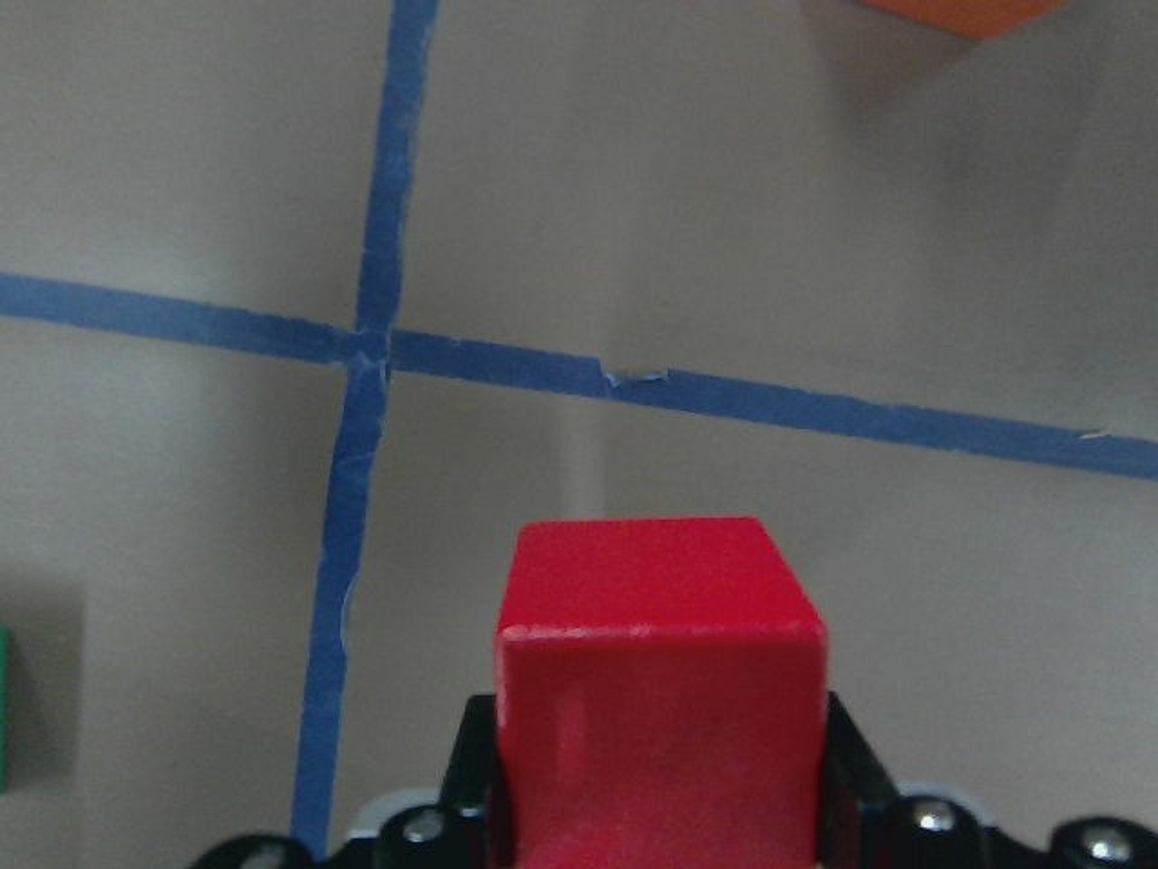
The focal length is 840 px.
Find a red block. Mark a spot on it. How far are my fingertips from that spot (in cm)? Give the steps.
Where the fingertips would meet: at (648, 738), depth ≈ 16.0 cm
Red block: at (661, 641), depth ≈ 12.7 cm
Ahead = object depth − fingertip depth = 12.7 − 16.0 = -3.3 cm
Right of the fingertips ≈ -0.1 cm
Down from the fingertips ≈ -2.7 cm
Distance = √(ahead² + right² + down²) = √((-3.3)² + (-0.1)² + (-2.7)²) = 4.3 cm
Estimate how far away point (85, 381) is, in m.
0.196
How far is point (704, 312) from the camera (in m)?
0.200
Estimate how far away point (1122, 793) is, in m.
0.232
